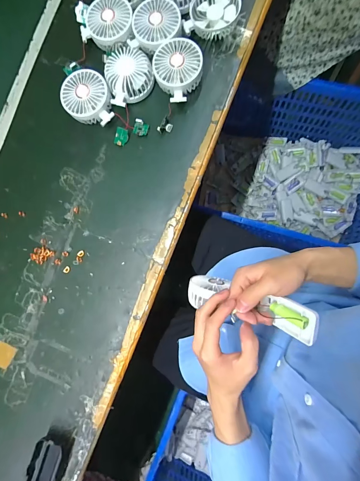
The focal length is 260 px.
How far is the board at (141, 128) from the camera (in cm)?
50.5
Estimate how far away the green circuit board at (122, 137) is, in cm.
50.3
